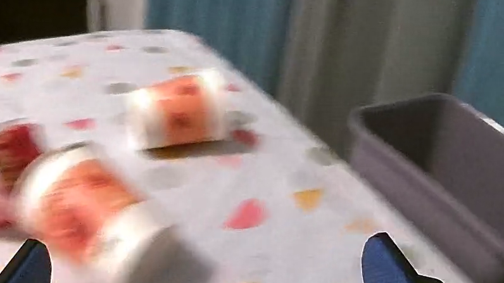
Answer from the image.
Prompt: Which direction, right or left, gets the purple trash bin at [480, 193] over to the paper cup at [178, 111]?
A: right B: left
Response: B

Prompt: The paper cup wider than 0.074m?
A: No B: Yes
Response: A

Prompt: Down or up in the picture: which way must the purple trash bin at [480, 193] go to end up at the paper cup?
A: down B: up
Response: B

